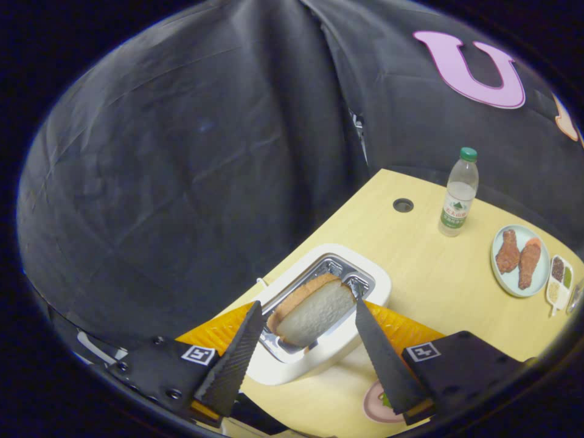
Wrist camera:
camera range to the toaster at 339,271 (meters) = 0.22
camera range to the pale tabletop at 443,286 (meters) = 0.28
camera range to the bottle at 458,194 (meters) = 0.27
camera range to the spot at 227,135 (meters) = 0.44
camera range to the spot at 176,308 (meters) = 0.53
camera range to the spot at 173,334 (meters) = 0.55
